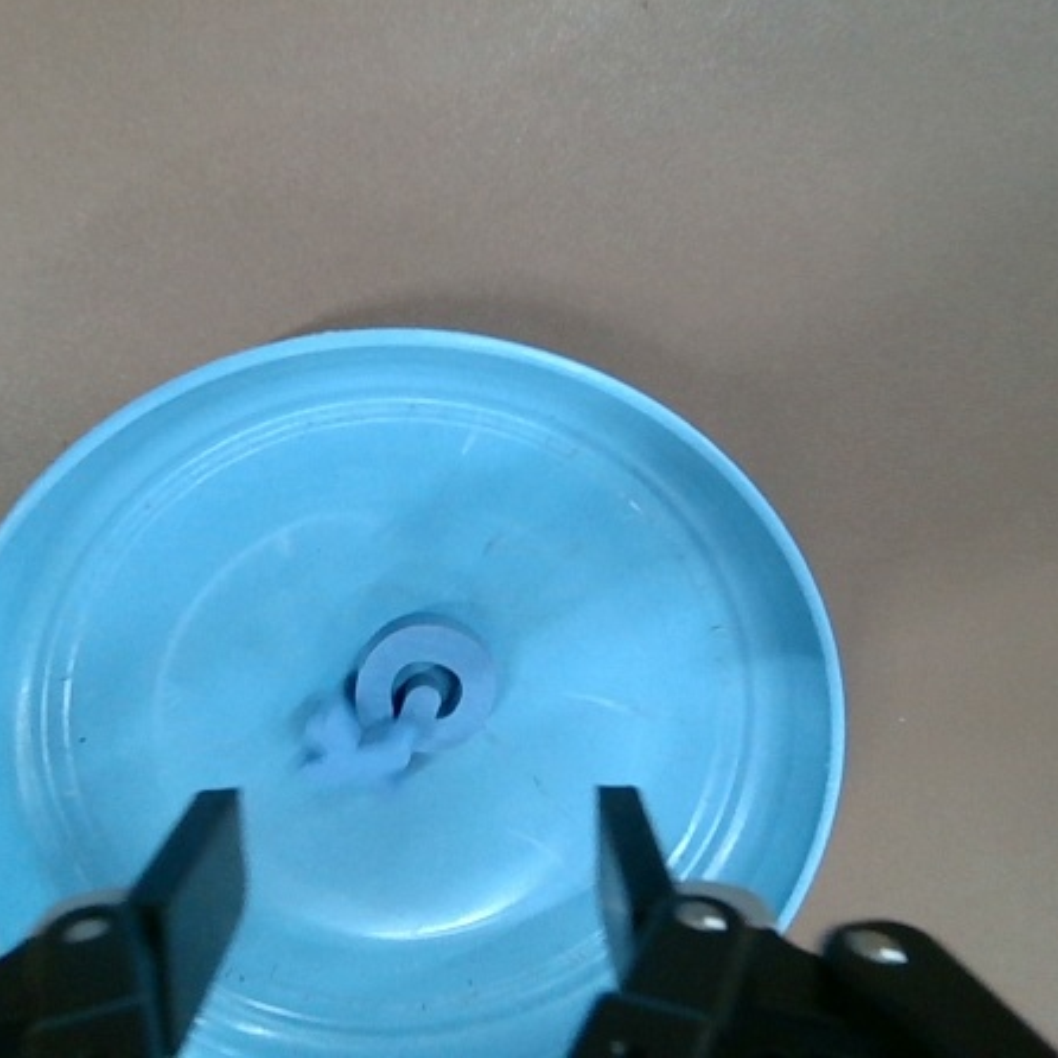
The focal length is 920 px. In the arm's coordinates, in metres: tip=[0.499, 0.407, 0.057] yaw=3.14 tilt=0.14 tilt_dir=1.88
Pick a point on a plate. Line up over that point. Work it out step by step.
Plate: pixel (190, 584)
Going straight down, the gripper lands at: (418, 701)
Gap right in the picture ≈ -0.049 m
Gap up in the picture ≈ 0.029 m
Picture right, in the arm's axes = (cos(yaw), sin(yaw)) = (cos(3.14), sin(3.14)) = (-1.000, 0.002)
Picture up, in the arm's axes = (-sin(yaw), cos(yaw)) = (-0.002, -1.000)
Move = gap right × picture right + gap up × picture up = -0.049 × (-1.000, 0.002) + 0.029 × (-0.002, -1.000) = (0.049, -0.029) m
Goal = tip + move = (0.499, 0.407) + (0.049, -0.029) = (0.548, 0.378) m
Distance to move = √(0.049² + (-0.029)²) = 0.057 m
Lined up already (within 0.02 m)? 0.057 ≥ 0.02, so no
